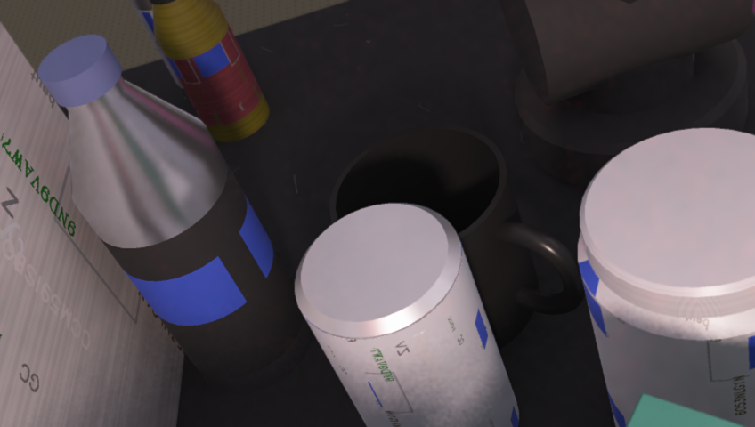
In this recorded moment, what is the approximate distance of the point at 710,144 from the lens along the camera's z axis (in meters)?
0.327

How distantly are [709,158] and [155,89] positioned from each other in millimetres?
492

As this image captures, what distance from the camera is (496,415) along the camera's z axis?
0.396 metres

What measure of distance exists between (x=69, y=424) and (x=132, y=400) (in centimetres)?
6.0

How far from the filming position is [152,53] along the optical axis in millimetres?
2316

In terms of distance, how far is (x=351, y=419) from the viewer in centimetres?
45.7

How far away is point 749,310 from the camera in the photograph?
29.5 centimetres

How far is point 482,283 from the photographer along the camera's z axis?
426 mm

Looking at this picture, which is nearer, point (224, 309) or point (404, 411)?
point (404, 411)

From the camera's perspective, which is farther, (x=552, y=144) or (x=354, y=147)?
(x=354, y=147)

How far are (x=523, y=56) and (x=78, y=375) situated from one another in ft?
0.914

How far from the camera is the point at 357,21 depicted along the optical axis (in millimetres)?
699

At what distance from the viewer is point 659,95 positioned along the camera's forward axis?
1.605ft

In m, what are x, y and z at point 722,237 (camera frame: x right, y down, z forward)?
(0.109, 0.007, 0.298)

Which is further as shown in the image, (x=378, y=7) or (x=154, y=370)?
(x=378, y=7)

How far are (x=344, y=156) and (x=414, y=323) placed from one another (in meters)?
0.275

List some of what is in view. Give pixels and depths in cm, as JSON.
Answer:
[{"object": "bottle", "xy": [176, 221], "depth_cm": 40.3}]

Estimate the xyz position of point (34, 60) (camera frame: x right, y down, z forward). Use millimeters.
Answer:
(-902, -404, 2476)
